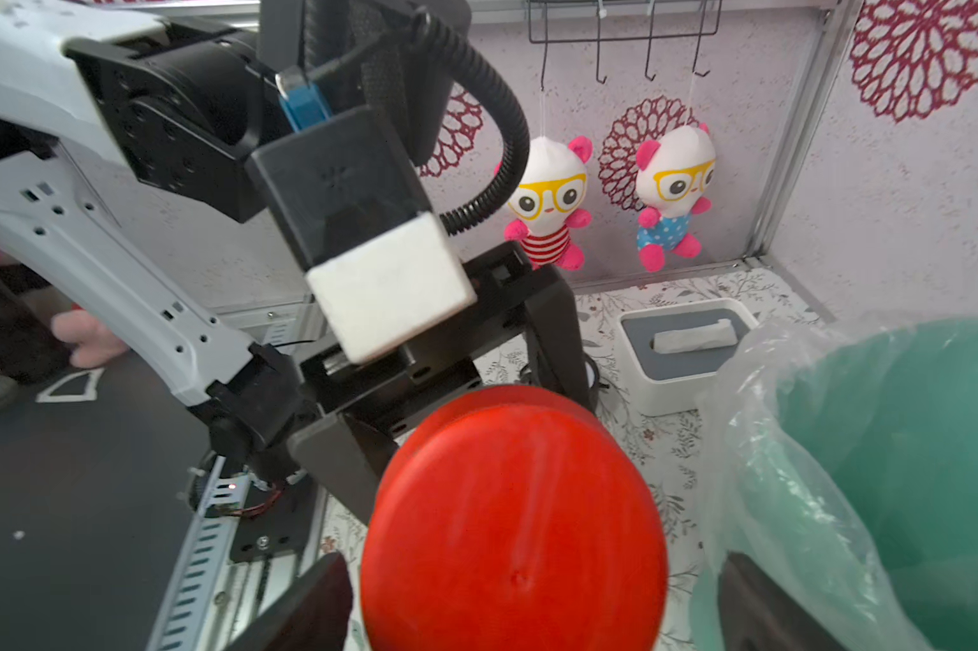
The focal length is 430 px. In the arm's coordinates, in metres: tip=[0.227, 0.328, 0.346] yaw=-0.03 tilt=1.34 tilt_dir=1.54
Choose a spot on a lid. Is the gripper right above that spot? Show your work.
Lid: at (516, 550)
Where the gripper would land: (538, 581)
Gap right in the picture ≈ -0.004 m
Gap up in the picture ≈ -0.003 m
Picture right, in the arm's axes = (cos(yaw), sin(yaw)) = (cos(-0.03), sin(-0.03)) = (1.000, -0.030)
Picture up, in the arm's axes = (-sin(yaw), cos(yaw)) = (0.030, 1.000)
Move = gap right × picture right + gap up × picture up = -0.004 × (1.000, -0.030) + (-0.003) × (0.030, 1.000) = (-0.004, -0.003) m
Goal = tip + move = (0.227, 0.328) + (-0.004, -0.003) = (0.223, 0.325) m
Distance to move = √((-0.004)² + (-0.003)²) = 0.005 m
Lined up (within 0.02 m)? 0.005 < 0.02, so yes
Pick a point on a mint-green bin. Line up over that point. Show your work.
Mint-green bin: at (929, 465)
Where the gripper would land: (538, 581)
Gap right in the picture ≈ 0.279 m
Gap up in the picture ≈ 0.143 m
Picture right, in the arm's axes = (cos(yaw), sin(yaw)) = (cos(-0.03), sin(-0.03)) = (1.000, -0.030)
Picture up, in the arm's axes = (-sin(yaw), cos(yaw)) = (0.030, 1.000)
Move = gap right × picture right + gap up × picture up = 0.279 × (1.000, -0.030) + 0.143 × (0.030, 1.000) = (0.283, 0.135) m
Goal = tip + move = (0.227, 0.328) + (0.283, 0.135) = (0.510, 0.463) m
Distance to move = √(0.283² + 0.135²) = 0.314 m
Already lined up (within 0.02 m)? 0.314 ≥ 0.02, so no
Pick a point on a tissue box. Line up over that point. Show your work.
Tissue box: at (665, 381)
Where the gripper would land: (538, 581)
Gap right in the picture ≈ 0.145 m
Gap up in the picture ≈ 0.314 m
Picture right, in the arm's axes = (cos(yaw), sin(yaw)) = (cos(-0.03), sin(-0.03)) = (1.000, -0.030)
Picture up, in the arm's axes = (-sin(yaw), cos(yaw)) = (0.030, 1.000)
Move = gap right × picture right + gap up × picture up = 0.145 × (1.000, -0.030) + 0.314 × (0.030, 1.000) = (0.154, 0.310) m
Goal = tip + move = (0.227, 0.328) + (0.154, 0.310) = (0.381, 0.638) m
Distance to move = √(0.154² + 0.310²) = 0.346 m
Already lined up (within 0.02 m)? 0.346 ≥ 0.02, so no
